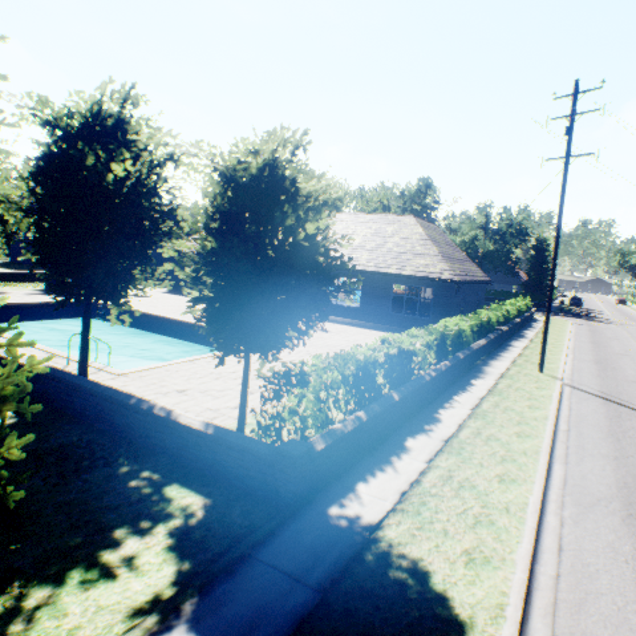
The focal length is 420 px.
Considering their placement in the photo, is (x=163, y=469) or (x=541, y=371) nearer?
(x=163, y=469)

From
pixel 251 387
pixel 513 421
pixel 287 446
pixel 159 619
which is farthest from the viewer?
pixel 251 387

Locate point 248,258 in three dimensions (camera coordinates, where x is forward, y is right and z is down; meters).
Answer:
(8.46, -1.31, -1.21)

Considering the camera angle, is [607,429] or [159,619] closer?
[159,619]

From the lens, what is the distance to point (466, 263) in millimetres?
31648

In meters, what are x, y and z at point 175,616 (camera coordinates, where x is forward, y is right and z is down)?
(4.96, -1.47, 3.15)

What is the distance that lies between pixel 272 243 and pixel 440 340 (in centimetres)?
942

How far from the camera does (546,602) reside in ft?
17.7

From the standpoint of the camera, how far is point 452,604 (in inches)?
204

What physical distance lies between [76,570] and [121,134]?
1017cm

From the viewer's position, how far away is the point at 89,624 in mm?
4961

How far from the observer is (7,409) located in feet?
17.7

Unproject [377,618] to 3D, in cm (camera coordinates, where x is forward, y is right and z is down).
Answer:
(497, 70, 333)

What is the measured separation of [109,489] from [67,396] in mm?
3818

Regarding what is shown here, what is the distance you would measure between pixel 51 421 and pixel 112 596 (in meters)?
5.74

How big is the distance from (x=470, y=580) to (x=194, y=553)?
362cm

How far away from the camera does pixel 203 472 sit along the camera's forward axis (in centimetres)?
811

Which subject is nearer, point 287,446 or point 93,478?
point 287,446

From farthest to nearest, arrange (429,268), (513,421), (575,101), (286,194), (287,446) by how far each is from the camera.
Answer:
1. (429,268)
2. (575,101)
3. (513,421)
4. (286,194)
5. (287,446)

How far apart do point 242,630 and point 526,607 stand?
11.2 ft

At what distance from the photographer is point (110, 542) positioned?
6.22 metres

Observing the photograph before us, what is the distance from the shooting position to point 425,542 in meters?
6.27

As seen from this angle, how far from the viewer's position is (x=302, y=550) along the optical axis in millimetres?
6032
